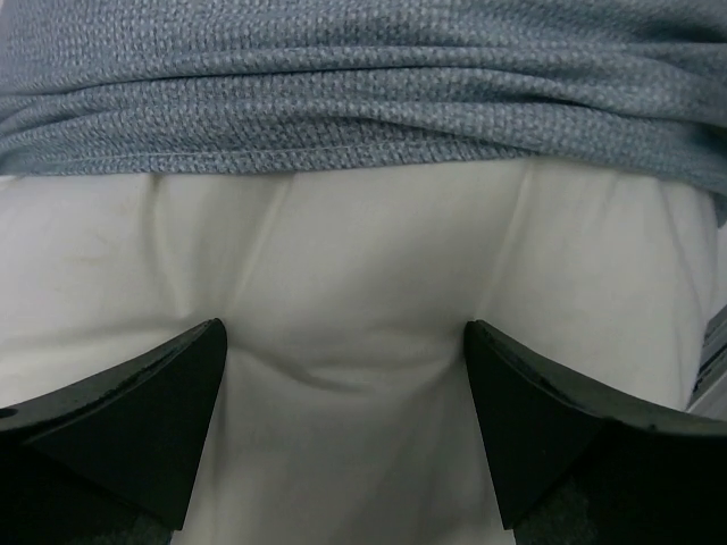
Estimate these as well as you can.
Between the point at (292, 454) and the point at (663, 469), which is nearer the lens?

point at (663, 469)

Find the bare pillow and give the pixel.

(364, 261)

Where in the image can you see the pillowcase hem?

(364, 154)

